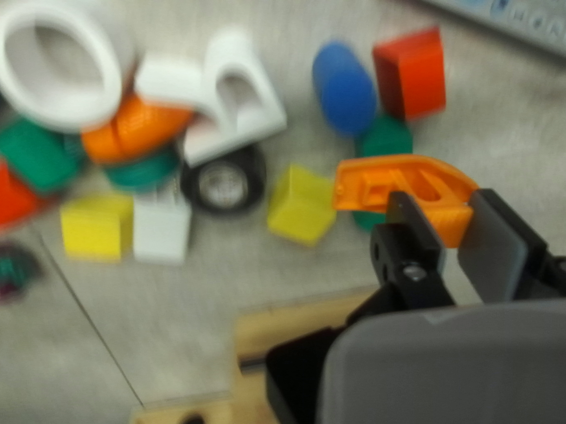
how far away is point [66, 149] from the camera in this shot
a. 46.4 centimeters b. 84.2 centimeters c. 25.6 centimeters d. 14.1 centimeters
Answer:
c. 25.6 centimeters
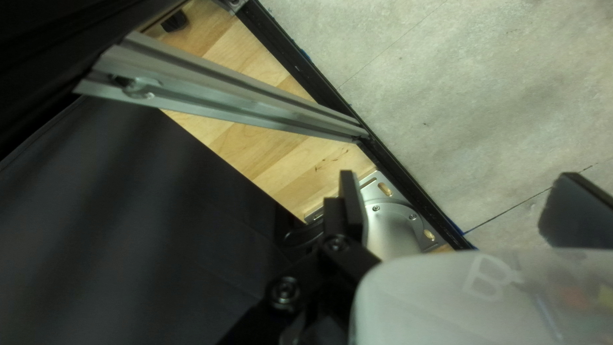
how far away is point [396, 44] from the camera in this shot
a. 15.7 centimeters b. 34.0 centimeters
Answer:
b. 34.0 centimeters
